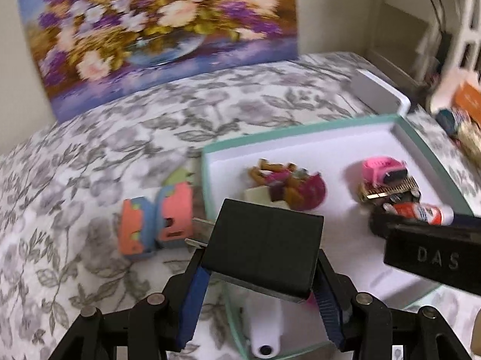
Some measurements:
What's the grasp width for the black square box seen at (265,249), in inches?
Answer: Close to 1.9 inches.
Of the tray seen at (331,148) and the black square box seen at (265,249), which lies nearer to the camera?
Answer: I'd say the black square box.
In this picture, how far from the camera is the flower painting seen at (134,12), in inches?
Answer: 11.9 inches or so.
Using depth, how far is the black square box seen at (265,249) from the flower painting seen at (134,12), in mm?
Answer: Approximately 488 millimeters.
